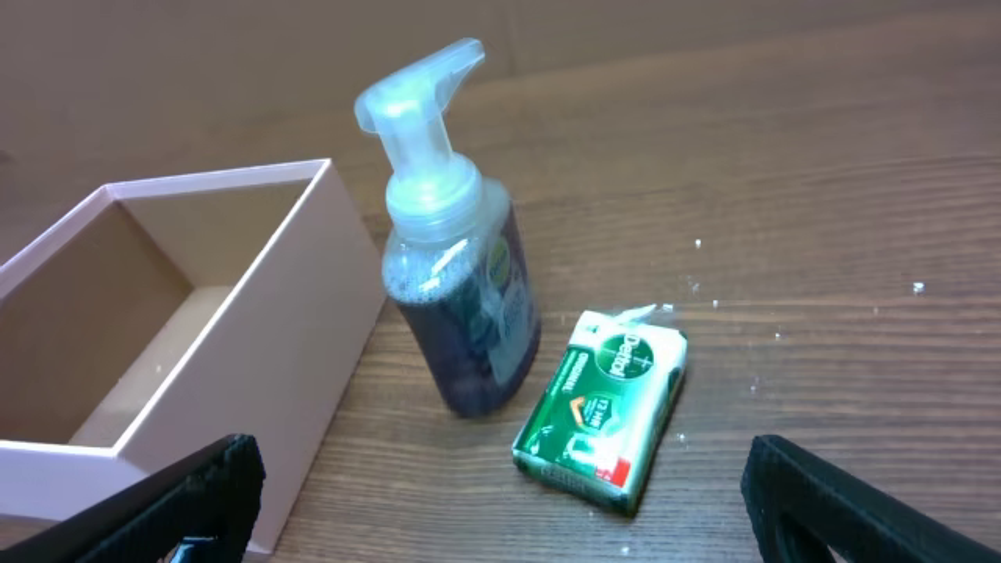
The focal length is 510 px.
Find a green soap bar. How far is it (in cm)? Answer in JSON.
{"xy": [585, 443], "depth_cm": 21.9}
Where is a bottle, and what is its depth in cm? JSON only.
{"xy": [454, 257], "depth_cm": 21.3}
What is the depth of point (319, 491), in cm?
25.9
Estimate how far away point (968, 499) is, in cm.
19.6
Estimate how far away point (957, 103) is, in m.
0.372
